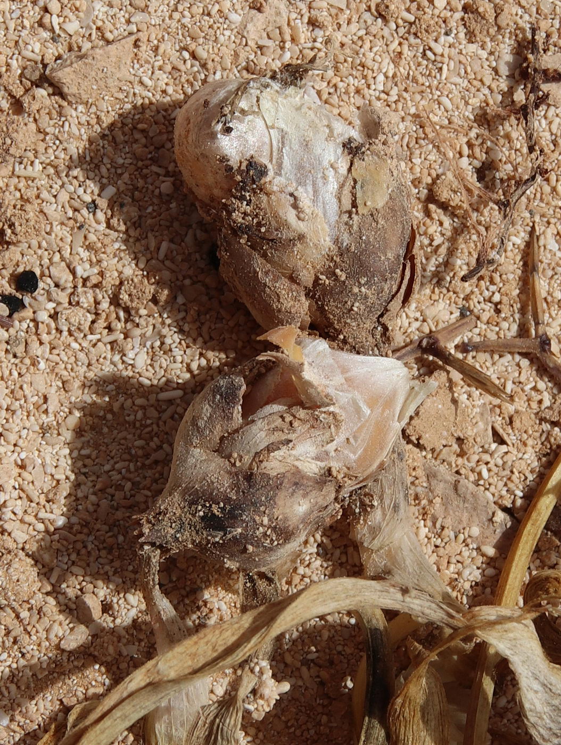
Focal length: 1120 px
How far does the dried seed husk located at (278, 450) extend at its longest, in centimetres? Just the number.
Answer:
3
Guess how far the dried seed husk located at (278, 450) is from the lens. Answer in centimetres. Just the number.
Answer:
10
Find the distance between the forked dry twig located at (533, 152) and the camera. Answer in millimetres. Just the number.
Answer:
124
